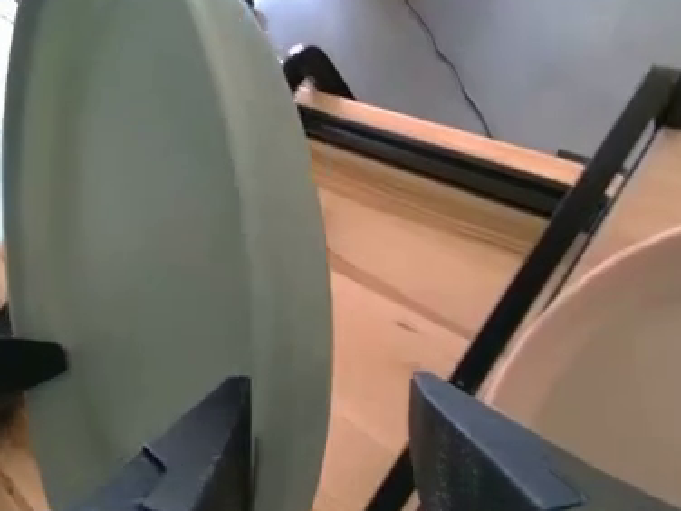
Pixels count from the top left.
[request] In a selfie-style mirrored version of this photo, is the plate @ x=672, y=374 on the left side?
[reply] yes
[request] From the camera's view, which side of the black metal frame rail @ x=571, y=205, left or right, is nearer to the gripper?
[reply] left
